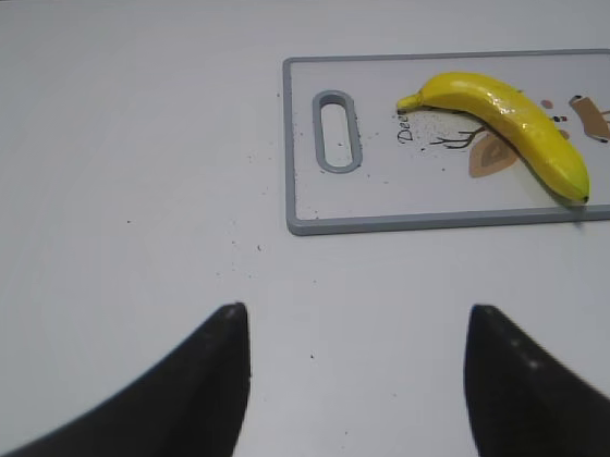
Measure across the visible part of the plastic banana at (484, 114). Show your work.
Physical size ≈ 16.3 cm
Edge pixels: (427, 83), (588, 172)
Apparent size = √((588 − 427)² + (172 − 83)²) = 184 px
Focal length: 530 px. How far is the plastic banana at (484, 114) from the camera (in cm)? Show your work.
Distance = focal length × physical size ÷ apparent size = 530 × 16.3 ÷ 184 = 47.0 cm
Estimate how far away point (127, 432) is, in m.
0.076
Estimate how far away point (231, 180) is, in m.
0.448
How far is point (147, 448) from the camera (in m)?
0.080
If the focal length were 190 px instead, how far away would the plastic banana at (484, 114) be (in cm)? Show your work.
Distance = focal length × physical size ÷ apparent size = 190 × 16.3 ÷ 184 = 16.8 cm
